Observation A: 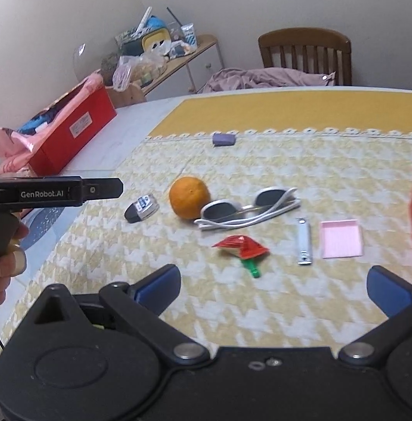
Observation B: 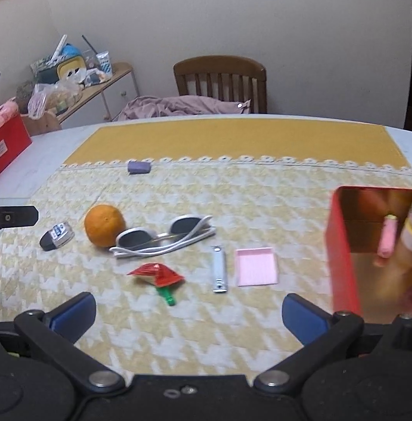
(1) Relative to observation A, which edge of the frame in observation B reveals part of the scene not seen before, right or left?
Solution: right
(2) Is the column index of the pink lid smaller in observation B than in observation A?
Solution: yes
